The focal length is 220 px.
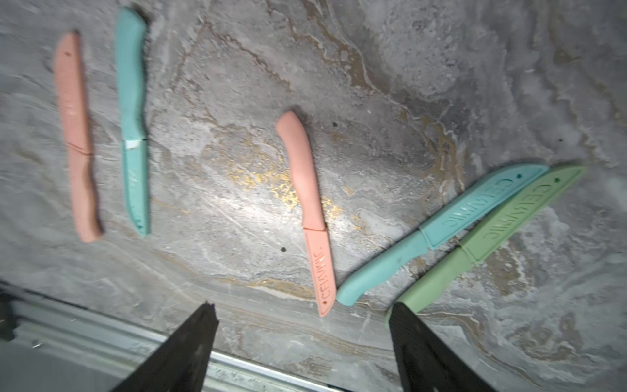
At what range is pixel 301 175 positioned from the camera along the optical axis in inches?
6.59

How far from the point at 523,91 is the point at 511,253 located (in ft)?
0.361

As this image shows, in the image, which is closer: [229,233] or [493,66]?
[493,66]

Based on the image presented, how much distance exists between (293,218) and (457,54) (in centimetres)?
15.4

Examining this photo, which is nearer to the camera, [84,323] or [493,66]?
[493,66]

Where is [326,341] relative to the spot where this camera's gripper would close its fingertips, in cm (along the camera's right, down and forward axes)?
(2.2, 8.9, 12.4)

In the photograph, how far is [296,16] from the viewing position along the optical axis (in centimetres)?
14.4

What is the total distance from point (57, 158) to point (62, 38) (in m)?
0.097

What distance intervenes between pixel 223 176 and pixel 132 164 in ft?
0.264

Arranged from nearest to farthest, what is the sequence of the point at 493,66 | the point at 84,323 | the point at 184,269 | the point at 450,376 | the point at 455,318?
the point at 450,376 → the point at 493,66 → the point at 455,318 → the point at 184,269 → the point at 84,323

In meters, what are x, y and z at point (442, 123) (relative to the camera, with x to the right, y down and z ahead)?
(0.095, -0.044, 0.150)

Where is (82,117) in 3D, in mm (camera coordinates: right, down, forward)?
(-188, -58, 185)

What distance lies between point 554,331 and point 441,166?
6.56 inches

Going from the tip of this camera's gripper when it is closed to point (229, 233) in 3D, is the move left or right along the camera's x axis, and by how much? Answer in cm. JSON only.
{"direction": "left", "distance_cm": 6.8}

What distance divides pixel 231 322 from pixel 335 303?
0.367 feet

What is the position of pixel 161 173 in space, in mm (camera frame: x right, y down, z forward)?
(-124, -15, 191)

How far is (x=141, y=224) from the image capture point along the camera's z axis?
0.207m

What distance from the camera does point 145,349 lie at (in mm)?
259

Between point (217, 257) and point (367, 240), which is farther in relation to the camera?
point (217, 257)

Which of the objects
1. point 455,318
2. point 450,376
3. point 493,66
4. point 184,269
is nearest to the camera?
point 450,376

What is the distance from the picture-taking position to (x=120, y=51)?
16.1 cm

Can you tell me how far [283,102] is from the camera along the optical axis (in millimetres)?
160

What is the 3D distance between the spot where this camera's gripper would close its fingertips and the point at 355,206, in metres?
0.098

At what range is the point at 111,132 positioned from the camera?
0.613 feet

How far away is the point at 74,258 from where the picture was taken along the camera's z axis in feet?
0.771

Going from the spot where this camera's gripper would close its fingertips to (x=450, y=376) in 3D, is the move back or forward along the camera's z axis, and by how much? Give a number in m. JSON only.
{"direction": "back", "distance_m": 0.032}

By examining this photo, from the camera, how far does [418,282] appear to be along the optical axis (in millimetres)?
182
